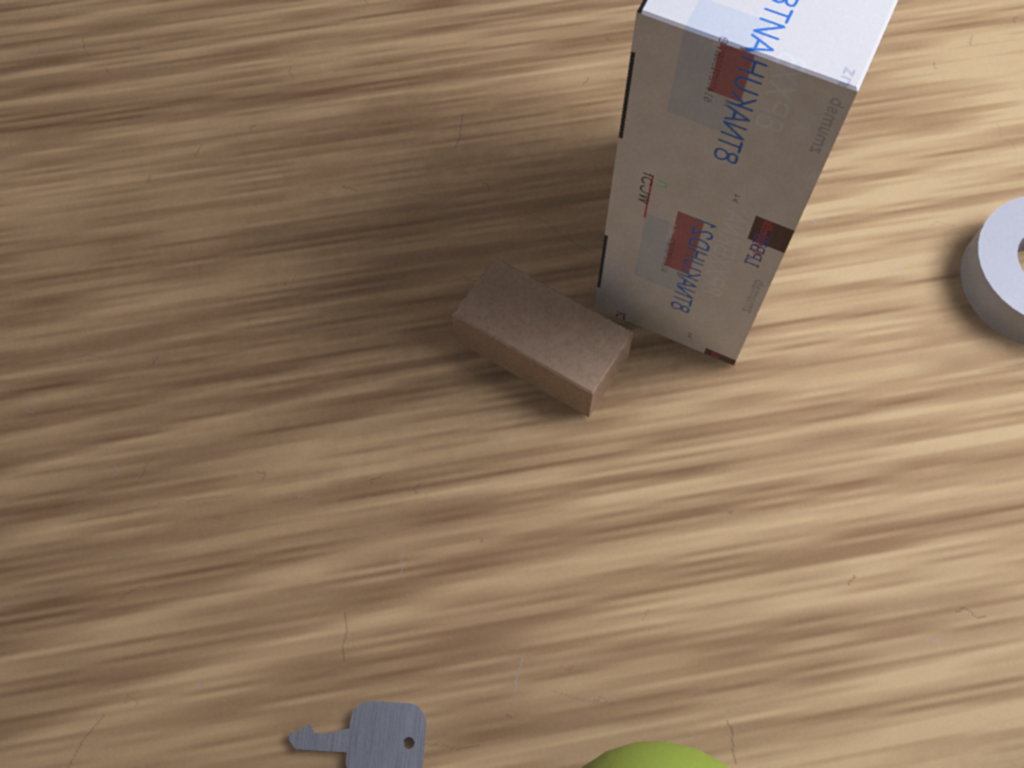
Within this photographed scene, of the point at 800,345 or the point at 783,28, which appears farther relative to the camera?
the point at 800,345

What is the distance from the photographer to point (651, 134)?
32.8 cm

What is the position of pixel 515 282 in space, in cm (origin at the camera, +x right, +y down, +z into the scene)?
(0.1, -4.1, 42.1)

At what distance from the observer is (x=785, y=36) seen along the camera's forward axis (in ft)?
0.924

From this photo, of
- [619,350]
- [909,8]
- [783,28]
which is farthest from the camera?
[909,8]

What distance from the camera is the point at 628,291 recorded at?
41.9cm

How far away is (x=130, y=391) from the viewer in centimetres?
42.9

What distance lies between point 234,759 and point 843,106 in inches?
11.67

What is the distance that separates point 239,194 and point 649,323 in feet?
0.637

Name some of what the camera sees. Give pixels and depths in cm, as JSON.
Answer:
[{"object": "key", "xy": [373, 736], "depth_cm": 37.0}]

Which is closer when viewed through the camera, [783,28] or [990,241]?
[783,28]

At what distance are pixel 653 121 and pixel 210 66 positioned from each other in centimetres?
26.8

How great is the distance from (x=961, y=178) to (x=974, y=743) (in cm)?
24.7

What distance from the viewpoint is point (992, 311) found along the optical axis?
433mm

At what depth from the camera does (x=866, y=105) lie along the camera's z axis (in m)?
0.487

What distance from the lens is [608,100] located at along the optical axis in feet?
1.605

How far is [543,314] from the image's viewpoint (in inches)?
16.34

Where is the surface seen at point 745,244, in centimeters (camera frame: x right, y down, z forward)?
(8.0, -4.8, 35.6)
